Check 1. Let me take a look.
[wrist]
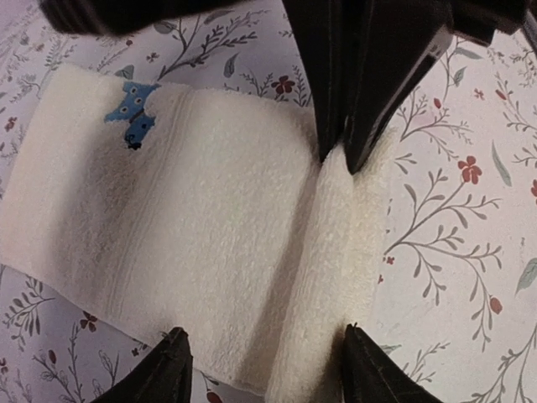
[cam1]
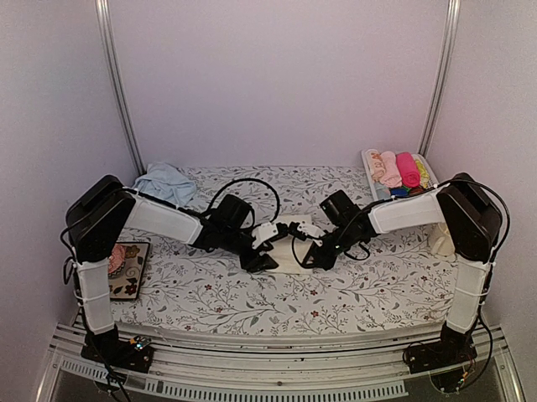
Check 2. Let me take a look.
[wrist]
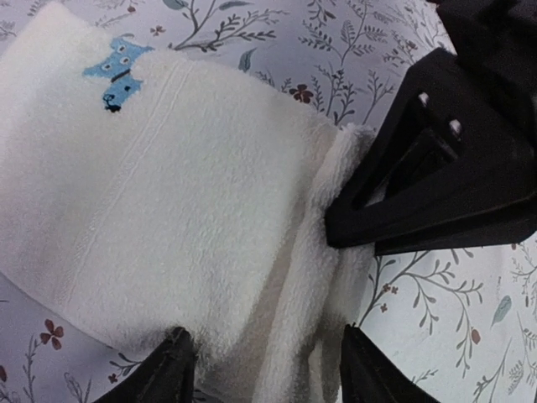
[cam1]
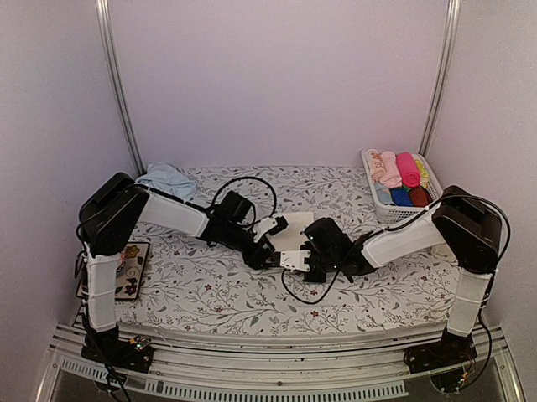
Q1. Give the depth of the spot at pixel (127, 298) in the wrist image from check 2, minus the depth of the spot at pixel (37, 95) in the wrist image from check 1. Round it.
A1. -9 cm.

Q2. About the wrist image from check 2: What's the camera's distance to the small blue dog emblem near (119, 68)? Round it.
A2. Roughly 12 cm.

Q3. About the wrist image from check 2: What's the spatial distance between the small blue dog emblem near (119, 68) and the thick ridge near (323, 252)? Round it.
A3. Roughly 13 cm.

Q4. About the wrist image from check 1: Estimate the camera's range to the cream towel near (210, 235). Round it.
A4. Roughly 12 cm.

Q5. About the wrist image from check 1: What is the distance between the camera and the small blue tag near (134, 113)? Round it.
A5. Roughly 15 cm.

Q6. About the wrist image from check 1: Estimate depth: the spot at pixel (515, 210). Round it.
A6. Roughly 13 cm.

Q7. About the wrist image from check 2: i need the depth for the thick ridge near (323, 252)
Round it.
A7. Roughly 11 cm.

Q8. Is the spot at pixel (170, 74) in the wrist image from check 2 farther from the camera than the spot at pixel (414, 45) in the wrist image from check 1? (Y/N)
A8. Y.

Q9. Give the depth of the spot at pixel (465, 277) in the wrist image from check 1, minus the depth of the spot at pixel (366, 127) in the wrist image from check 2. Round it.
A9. -3 cm.

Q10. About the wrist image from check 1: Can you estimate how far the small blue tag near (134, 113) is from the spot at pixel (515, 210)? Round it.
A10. Roughly 23 cm.

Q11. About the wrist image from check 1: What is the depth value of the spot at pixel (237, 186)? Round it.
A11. Roughly 13 cm.

